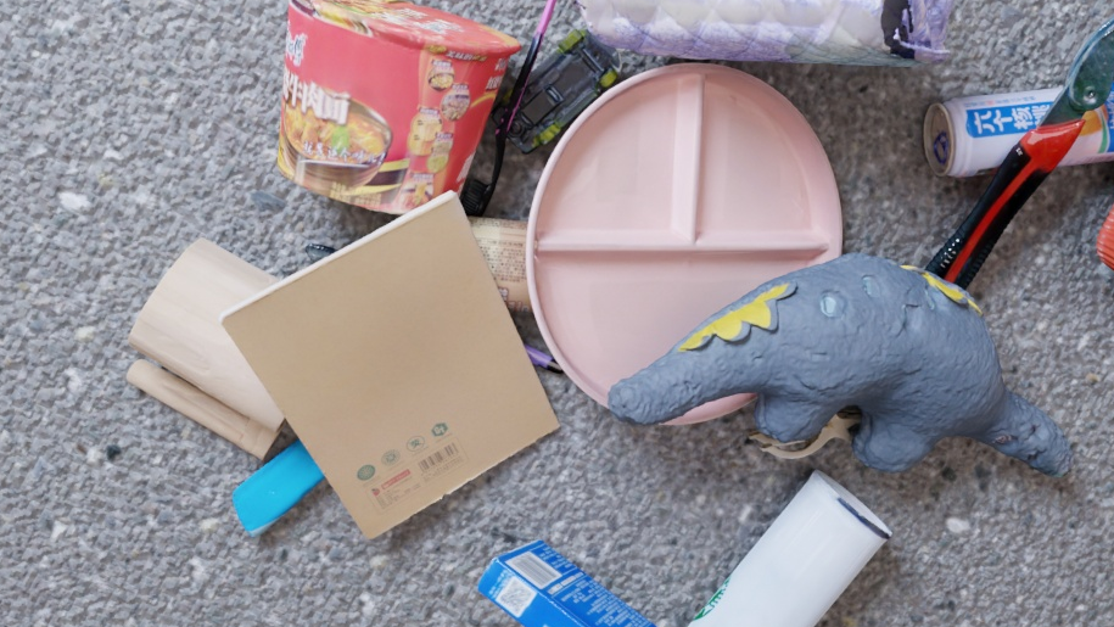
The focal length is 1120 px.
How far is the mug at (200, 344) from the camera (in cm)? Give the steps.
Edges: (127, 337), (291, 432)
Actual size ≈ 11.9 cm
Size in the image = √((291 - 127)² + (432 - 337)²) = 190 px
Depth = focal length · actual size / size in the image = 1120 · 11.9 / 190 = 70.1 cm
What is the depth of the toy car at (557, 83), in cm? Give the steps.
Edges: (510, 142), (606, 46)
Actual size ≈ 8.7 cm
Size in the image = √((606 - 510)² + (142 - 46)²) = 136 px
Depth = focal length · actual size / size in the image = 1120 · 8.7 / 136 = 71.6 cm
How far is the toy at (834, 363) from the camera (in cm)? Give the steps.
Edges: (614, 383), (1066, 471)
Actual size ≈ 29.5 cm
Size in the image = √((1066 - 614)² + (471 - 383)²) = 460 px
Depth = focal length · actual size / size in the image = 1120 · 29.5 / 460 = 71.8 cm
